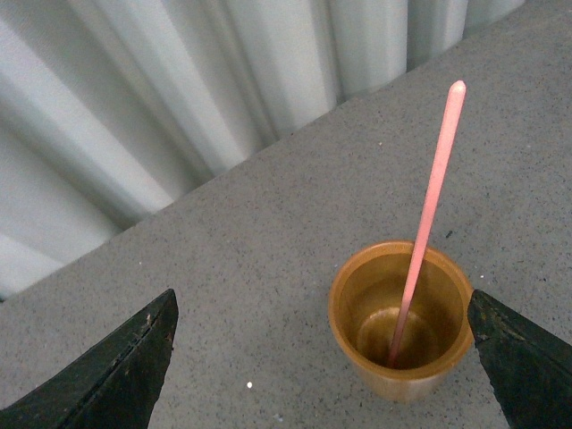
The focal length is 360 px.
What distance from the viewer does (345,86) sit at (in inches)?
20.39

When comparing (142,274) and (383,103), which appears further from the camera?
(383,103)

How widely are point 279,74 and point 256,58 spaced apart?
0.111 feet

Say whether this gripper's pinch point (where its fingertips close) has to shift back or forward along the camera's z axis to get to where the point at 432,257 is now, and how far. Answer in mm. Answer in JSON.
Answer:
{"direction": "forward", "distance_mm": 116}

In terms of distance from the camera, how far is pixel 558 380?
0.071 meters

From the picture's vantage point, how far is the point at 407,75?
1.591 feet

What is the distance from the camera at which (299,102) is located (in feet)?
1.564

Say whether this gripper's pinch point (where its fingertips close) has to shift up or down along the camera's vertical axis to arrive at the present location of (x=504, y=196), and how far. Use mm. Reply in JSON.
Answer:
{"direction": "up", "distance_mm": 45}

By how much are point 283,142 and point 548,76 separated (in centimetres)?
33.1

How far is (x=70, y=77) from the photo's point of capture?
323 mm

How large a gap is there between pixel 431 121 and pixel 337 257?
213mm

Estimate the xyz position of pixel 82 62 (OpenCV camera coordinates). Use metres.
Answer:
(-0.193, -0.148, 0.333)

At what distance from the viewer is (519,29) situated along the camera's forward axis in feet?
1.562

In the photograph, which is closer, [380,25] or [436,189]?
[436,189]

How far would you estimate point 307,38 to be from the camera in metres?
0.405

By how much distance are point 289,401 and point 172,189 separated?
294mm

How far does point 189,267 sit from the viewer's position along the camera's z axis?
0.409 m

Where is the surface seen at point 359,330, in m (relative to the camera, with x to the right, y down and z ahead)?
(0.063, 0.096, 0.306)

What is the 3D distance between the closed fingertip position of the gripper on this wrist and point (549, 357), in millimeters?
54

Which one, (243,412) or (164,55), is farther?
(164,55)

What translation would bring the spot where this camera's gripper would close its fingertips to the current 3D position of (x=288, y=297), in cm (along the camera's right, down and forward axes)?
(-0.6, 5.6, 25.8)

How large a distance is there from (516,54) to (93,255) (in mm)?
604

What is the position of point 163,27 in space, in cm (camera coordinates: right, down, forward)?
(-11.8, -18.3, 33.6)

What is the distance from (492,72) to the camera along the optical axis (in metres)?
0.449

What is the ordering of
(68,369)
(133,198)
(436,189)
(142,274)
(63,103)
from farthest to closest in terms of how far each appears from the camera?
(133,198)
(142,274)
(63,103)
(436,189)
(68,369)

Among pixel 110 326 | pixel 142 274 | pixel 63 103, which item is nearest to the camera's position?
pixel 63 103

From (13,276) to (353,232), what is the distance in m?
0.425
